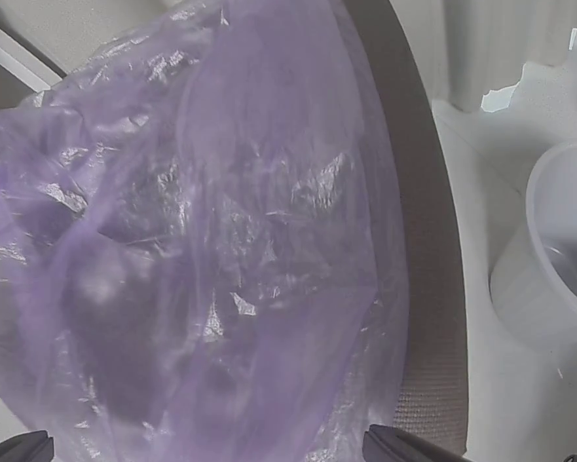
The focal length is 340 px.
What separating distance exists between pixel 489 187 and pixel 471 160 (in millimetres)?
68

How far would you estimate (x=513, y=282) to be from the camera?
1.744 ft

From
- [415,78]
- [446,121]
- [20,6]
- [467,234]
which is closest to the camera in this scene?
[415,78]

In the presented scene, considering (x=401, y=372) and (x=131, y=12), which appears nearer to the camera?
(x=401, y=372)

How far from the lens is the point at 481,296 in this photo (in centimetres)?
55.1

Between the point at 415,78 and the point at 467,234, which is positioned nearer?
the point at 415,78

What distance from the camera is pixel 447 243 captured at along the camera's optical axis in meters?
0.164

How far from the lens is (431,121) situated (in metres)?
0.200

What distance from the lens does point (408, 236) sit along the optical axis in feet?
0.539

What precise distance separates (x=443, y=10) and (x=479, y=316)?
512mm

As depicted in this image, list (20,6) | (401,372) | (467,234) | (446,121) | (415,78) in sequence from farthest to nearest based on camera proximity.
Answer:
(446,121) → (467,234) → (20,6) → (415,78) → (401,372)

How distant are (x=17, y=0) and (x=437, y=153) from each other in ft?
1.429

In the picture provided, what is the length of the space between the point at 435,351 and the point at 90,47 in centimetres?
45.9

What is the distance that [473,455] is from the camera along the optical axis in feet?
1.454

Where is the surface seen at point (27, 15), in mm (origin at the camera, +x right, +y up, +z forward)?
(-278, 263, 282)

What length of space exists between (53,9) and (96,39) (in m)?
0.064

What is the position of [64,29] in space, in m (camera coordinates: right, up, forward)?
(-0.248, 0.250, 0.317)

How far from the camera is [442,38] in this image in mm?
587

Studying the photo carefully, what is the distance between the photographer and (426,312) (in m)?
0.147

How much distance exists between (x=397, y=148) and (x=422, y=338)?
0.100 meters

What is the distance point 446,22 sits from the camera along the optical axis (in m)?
0.556

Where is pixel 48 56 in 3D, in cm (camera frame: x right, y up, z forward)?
(-28.4, 23.2, 33.3)
